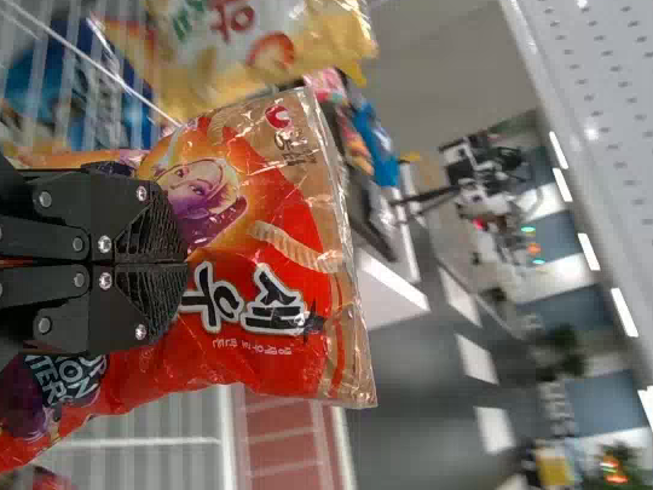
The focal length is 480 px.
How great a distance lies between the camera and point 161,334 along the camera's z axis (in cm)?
14.7

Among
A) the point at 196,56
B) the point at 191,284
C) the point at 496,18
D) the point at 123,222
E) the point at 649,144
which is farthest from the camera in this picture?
the point at 496,18

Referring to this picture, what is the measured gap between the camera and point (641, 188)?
1.058 ft

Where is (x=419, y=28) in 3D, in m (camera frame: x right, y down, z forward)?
(0.372, -0.871, 1.917)

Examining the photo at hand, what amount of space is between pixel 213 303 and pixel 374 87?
2136 millimetres

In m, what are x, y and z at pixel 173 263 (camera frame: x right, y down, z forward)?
(-0.049, 0.006, 0.155)

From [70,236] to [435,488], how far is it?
382.1 cm

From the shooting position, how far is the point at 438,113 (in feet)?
7.589

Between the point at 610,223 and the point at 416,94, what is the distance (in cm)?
201.3

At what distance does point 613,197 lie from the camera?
329mm

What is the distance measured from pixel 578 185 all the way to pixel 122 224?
32.2 centimetres

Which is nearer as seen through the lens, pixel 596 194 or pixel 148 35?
pixel 596 194

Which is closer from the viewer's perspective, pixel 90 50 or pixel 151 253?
pixel 151 253

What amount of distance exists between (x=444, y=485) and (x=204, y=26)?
12.481 feet

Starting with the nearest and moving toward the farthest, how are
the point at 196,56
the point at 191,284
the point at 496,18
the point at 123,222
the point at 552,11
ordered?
the point at 123,222 → the point at 191,284 → the point at 552,11 → the point at 196,56 → the point at 496,18

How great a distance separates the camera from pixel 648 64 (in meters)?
0.349

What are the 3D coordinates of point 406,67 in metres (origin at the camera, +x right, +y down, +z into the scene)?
(0.349, -0.773, 2.072)

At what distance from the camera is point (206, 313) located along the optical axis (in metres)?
0.161

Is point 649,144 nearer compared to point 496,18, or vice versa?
point 649,144

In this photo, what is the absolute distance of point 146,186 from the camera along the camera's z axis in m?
0.142

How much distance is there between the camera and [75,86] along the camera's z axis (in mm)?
506

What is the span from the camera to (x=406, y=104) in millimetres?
2253

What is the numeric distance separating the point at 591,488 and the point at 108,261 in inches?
278.71
